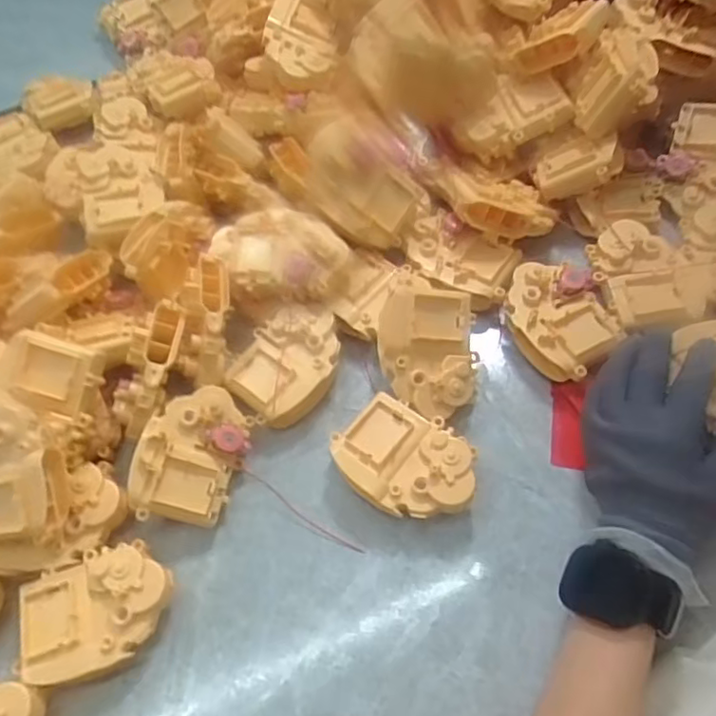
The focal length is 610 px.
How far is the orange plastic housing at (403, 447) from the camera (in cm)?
43.7
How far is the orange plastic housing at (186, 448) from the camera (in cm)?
44.1
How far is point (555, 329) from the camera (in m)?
0.47
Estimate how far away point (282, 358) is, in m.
0.47
